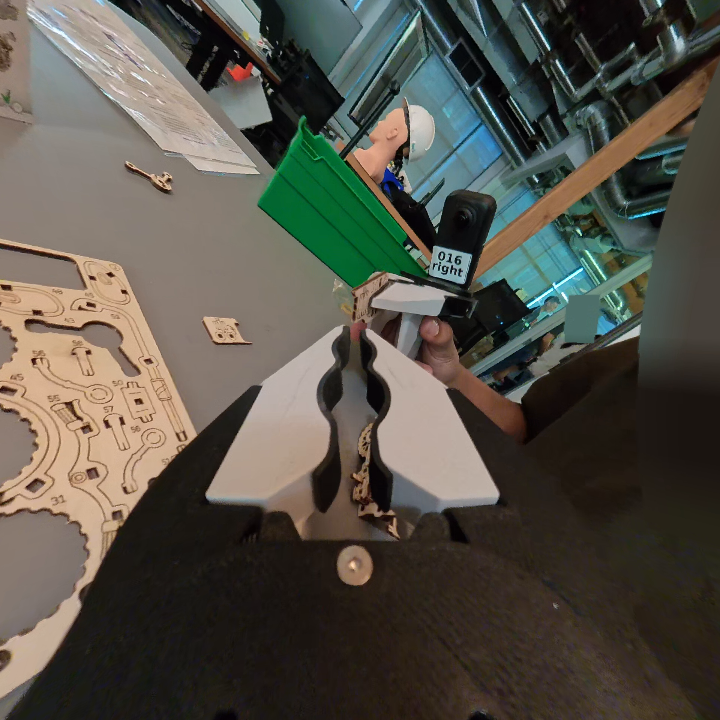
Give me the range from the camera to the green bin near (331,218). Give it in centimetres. About 40.9cm.
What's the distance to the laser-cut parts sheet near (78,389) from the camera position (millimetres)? About 125mm.
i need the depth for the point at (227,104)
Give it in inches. About 98.3in.
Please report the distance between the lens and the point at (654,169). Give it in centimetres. About 263.9cm.
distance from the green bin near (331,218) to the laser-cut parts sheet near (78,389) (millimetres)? About 359mm.
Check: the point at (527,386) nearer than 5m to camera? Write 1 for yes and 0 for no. 1
